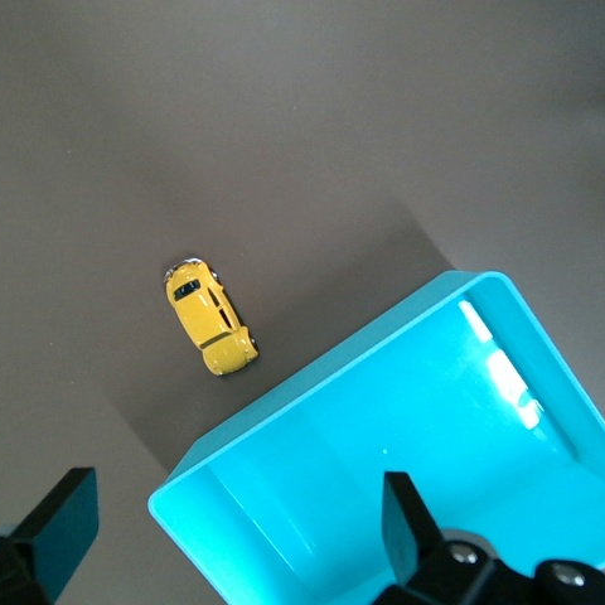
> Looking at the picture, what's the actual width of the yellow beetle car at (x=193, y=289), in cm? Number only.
4.4
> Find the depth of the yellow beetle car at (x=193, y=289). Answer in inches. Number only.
16.4
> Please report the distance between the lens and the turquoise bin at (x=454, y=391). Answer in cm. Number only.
44.2
